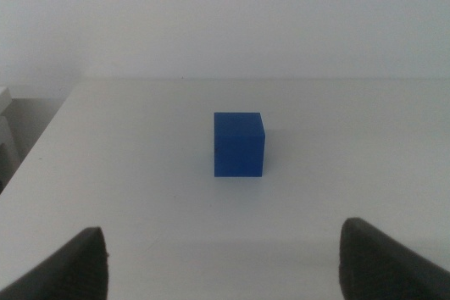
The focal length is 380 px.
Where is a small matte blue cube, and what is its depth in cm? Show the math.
Position in the image: (240, 132)
Edge pixels: (239, 113), (239, 176)
Size in the image = 176 − 113 = 63 px
Actual size ≈ 6.6 cm
Distance = focal length × actual size / size in the image = 380 × 6.6 / 63 = 39.8 cm
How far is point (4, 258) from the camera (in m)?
0.307
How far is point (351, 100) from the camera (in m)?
0.566
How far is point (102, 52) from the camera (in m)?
0.604
